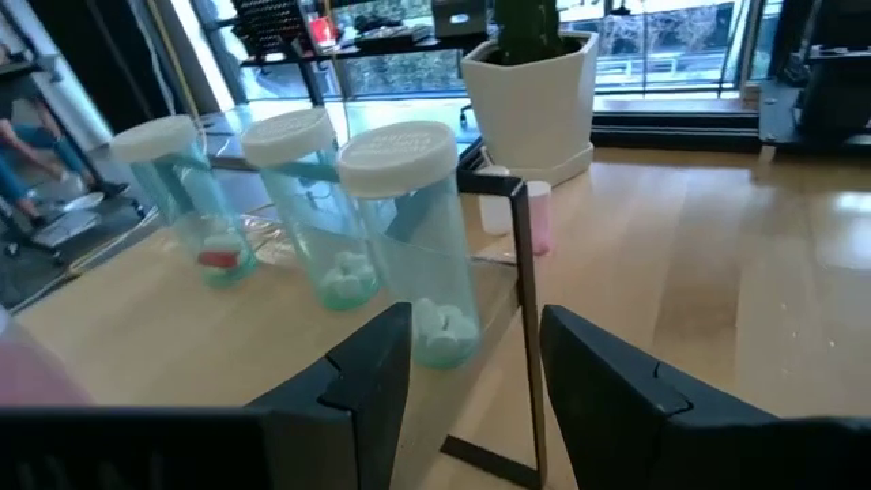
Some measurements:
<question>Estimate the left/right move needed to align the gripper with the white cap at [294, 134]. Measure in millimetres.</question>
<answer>50 left</answer>
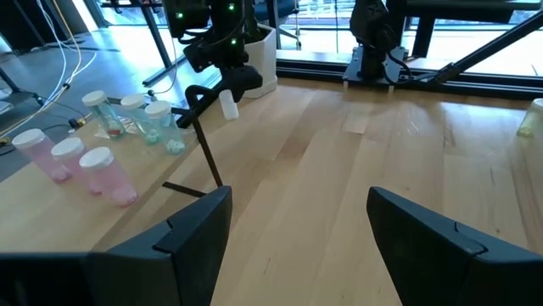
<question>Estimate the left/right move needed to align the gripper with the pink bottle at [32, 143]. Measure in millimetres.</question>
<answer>266 left</answer>
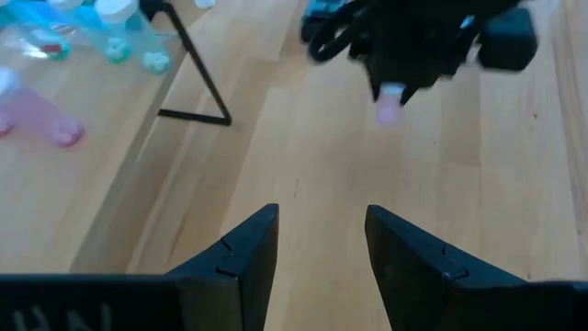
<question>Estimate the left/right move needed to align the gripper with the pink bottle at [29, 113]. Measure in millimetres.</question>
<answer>193 left</answer>
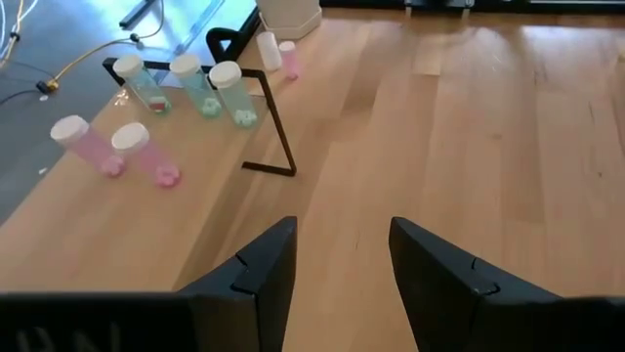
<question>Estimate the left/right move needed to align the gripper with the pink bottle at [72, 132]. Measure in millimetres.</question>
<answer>211 left</answer>
